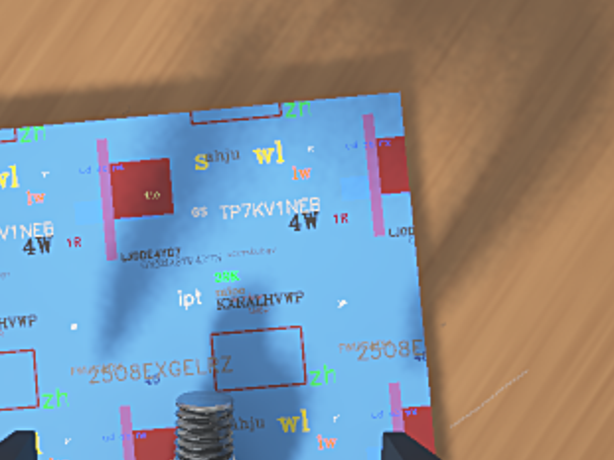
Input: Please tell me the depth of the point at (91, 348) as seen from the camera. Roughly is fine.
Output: approx. 14 cm
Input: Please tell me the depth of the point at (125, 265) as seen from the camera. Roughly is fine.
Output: approx. 14 cm
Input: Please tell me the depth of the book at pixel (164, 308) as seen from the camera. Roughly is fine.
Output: approx. 15 cm
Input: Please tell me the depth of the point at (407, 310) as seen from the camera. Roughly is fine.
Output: approx. 16 cm
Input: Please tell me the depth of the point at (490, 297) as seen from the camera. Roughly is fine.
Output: approx. 17 cm
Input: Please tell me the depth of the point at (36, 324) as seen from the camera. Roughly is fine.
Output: approx. 14 cm
